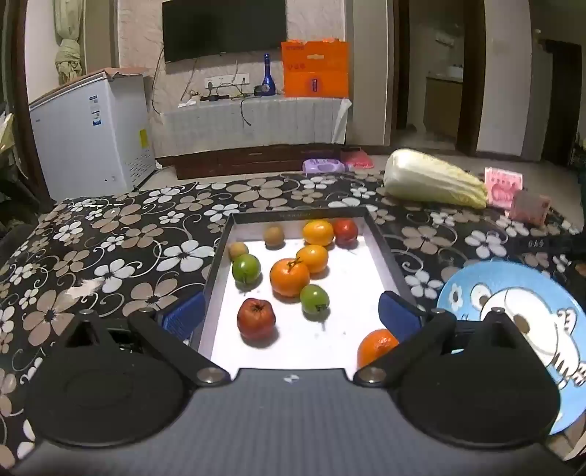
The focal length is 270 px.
Operator: Tell me how far it is between the spot at pixel x=418, y=116 and the spot at pixel x=70, y=148. Use centimetres. Roughly is fine. Reply in plain English.
Robot: Best guess: 380 cm.
Operator: depth check: the spot at pixel x=219, y=202 beyond the spot at pixel x=461, y=118?
Robot: No
Operator: Is the spot at pixel x=70, y=148 further back in the scene than the spot at pixel x=277, y=313?
Robot: Yes
